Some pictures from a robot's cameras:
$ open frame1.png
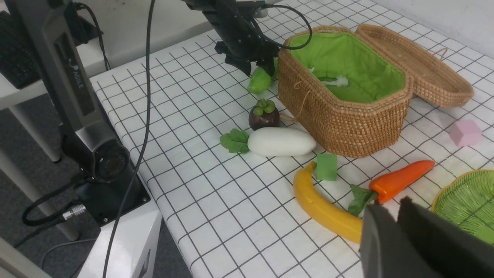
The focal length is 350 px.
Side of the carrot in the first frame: right.
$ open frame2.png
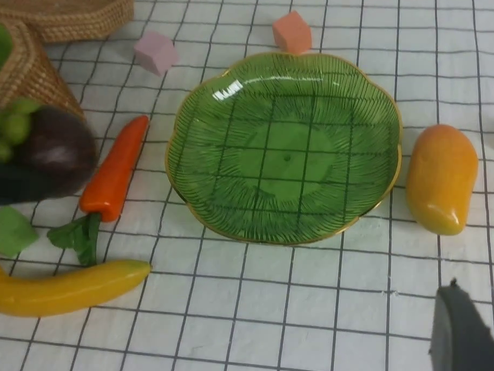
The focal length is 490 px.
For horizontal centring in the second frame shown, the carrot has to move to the right.
